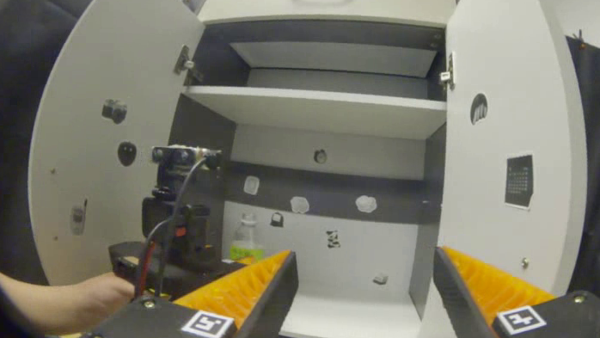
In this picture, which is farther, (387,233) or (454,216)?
(387,233)

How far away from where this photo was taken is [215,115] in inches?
24.31

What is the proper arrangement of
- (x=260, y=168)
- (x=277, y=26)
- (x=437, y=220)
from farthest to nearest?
1. (x=260, y=168)
2. (x=277, y=26)
3. (x=437, y=220)

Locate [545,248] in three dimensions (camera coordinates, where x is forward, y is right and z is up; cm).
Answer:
(10.9, 13.9, -6.1)

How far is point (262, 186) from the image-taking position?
0.706 m

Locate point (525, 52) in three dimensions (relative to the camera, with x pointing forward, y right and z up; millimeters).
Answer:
(137, 166, 97)

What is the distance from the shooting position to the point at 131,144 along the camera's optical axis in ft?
1.235

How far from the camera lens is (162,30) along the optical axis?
0.367m

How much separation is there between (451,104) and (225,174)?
0.580m

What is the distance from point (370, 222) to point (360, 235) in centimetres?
4.4

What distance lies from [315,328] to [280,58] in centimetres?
69.7

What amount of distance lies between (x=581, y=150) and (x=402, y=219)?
546 mm

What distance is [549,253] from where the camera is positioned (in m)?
0.104

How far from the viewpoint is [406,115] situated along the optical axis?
0.430 m

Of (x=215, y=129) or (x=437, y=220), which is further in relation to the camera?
(x=215, y=129)

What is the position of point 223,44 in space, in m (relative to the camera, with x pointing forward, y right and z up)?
(0.558, -0.192, 0.312)

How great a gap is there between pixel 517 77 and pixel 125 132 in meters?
0.486

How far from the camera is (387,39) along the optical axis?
17.43 inches

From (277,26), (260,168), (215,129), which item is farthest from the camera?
(260,168)

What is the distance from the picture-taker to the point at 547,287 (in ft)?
0.320

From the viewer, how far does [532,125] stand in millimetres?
136

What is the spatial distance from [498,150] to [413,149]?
0.438 m

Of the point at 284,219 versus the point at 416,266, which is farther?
the point at 284,219
